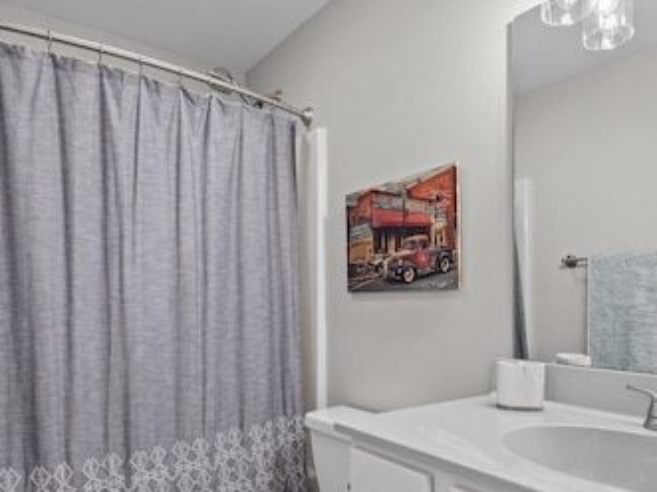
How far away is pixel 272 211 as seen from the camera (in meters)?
2.07

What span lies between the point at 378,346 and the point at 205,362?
648 millimetres

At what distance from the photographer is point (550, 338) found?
4.09 feet

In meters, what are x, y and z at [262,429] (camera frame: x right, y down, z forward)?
(-0.26, 0.74, 1.91)

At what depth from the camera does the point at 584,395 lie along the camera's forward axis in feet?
3.80

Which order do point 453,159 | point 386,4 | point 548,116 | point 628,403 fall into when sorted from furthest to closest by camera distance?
point 386,4 > point 453,159 > point 548,116 > point 628,403

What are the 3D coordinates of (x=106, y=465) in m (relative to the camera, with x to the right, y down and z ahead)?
(-0.73, 0.73, 1.59)

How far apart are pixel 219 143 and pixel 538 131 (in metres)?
1.19

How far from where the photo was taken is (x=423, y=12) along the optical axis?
66.0 inches

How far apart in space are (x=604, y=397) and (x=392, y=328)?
0.76 metres

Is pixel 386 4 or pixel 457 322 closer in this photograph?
pixel 457 322

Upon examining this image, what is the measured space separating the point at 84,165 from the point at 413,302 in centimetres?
119

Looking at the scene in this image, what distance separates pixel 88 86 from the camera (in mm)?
1724

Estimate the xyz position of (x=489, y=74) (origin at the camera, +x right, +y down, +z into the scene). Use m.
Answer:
(0.47, -0.49, 1.45)

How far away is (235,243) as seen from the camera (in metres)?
1.95

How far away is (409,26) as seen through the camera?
1.73 meters

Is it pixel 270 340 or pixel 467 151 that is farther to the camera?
pixel 270 340

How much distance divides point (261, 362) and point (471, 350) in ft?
2.87

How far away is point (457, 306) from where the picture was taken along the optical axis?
1.50m

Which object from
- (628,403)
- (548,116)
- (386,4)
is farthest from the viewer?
(386,4)

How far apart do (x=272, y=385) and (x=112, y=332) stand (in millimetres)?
651

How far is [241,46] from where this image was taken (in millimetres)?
2510

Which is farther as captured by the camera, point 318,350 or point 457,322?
point 318,350
